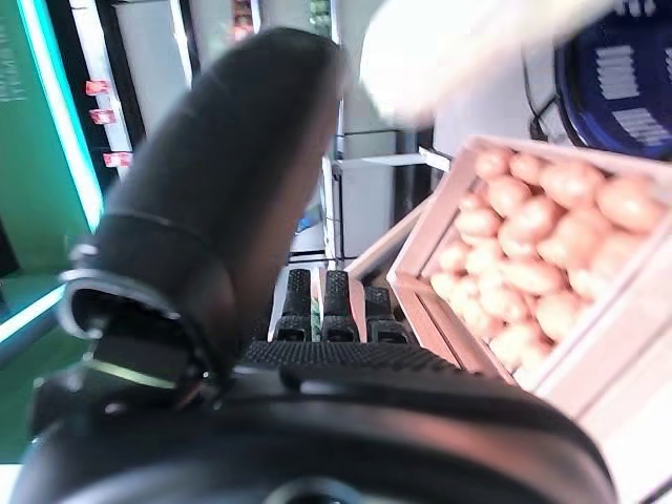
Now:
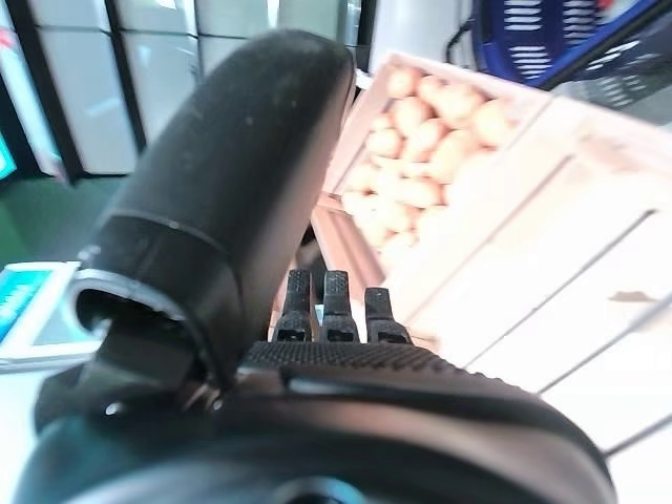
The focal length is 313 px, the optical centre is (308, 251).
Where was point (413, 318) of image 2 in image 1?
hidden
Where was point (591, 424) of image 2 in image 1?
out of view
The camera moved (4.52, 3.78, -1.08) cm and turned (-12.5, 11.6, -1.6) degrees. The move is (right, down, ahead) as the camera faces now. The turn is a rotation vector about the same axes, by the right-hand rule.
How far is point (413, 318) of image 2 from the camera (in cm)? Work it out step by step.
Match in image 1: hidden, so can't triangulate
Depth by eye ≈ 48.3 cm
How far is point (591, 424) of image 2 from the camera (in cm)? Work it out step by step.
Match in image 1: out of view, so can't triangulate
Depth by eye ≈ 31.5 cm
